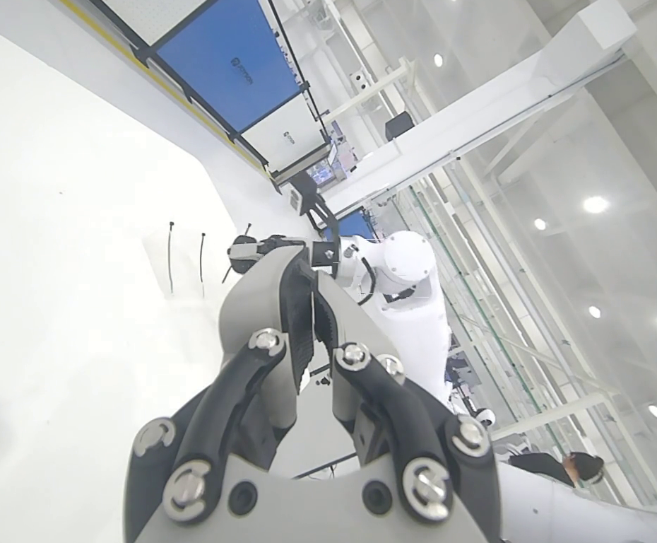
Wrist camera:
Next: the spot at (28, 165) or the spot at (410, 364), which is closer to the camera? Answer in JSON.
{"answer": "spot at (28, 165)"}
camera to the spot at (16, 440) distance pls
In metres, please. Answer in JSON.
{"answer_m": 0.2}
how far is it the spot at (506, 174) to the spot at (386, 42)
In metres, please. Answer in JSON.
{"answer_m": 2.6}
